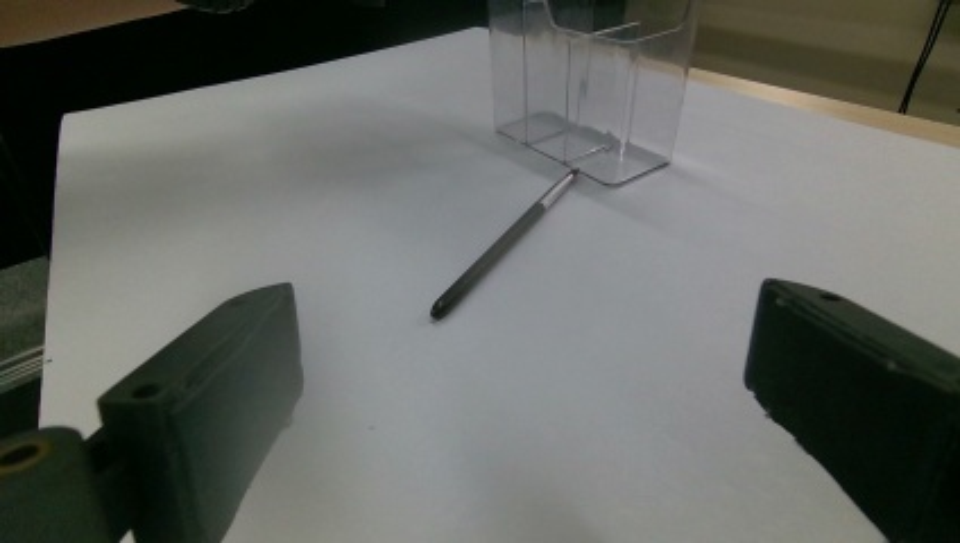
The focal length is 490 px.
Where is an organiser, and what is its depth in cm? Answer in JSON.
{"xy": [587, 55], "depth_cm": 27.0}
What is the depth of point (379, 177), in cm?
33.5
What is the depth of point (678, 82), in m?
0.28
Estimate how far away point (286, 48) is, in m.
0.95
